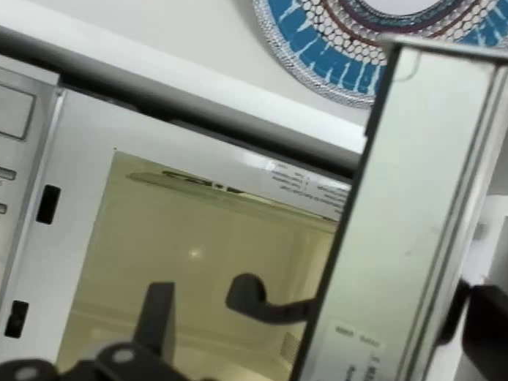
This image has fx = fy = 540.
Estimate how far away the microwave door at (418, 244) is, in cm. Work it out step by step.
Real size ≈ 3.5 cm
Endpoints: (340, 224), (465, 257)
Size in the image = √((465 − 340)² + (257 − 224)²) = 129 px
Distance = focal length × real size ÷ size in the image = 540 × 3.5 ÷ 129 = 14.7 cm
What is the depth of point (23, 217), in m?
0.334
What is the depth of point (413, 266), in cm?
15.2
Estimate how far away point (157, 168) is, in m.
0.420
